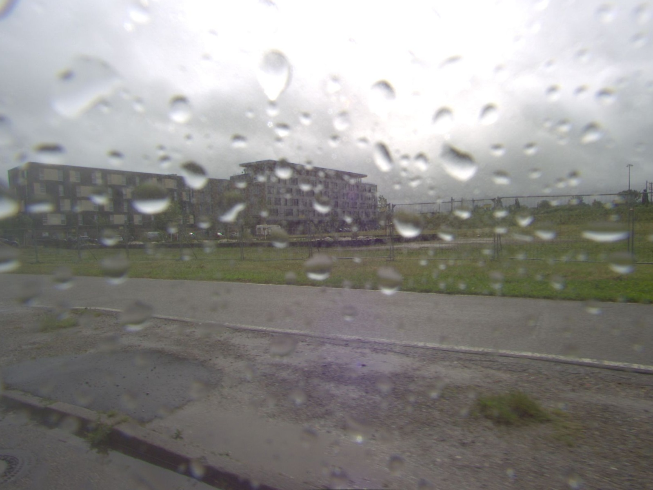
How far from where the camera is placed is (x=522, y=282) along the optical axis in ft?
26.1

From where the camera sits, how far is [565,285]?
24.3ft

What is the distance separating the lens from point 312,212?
15.8 metres

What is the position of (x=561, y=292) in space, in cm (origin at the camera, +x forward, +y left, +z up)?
(674, -410, -79)

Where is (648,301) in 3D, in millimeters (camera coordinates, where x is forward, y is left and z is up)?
(5835, -4925, -827)

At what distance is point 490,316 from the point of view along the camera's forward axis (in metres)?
5.61

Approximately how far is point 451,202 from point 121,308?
32.2ft

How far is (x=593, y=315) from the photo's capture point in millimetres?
5340

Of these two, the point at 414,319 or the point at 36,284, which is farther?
the point at 36,284

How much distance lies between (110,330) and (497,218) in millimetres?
10868

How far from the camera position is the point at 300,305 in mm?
7234

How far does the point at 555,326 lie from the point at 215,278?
8.55 meters

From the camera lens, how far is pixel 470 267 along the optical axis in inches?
420

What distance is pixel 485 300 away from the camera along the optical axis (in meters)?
6.70

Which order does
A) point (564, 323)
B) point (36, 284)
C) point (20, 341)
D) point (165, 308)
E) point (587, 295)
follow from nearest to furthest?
point (564, 323) < point (20, 341) < point (587, 295) < point (165, 308) < point (36, 284)

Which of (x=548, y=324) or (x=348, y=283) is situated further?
(x=348, y=283)

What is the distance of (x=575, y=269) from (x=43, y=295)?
12.5m

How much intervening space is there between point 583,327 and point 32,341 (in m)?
7.50

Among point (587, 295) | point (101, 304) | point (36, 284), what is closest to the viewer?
point (587, 295)

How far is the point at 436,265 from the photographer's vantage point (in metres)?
11.4

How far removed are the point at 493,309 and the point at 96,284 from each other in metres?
10.2

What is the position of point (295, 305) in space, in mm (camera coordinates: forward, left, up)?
(7251, 549, -1045)

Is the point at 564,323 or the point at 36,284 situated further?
the point at 36,284
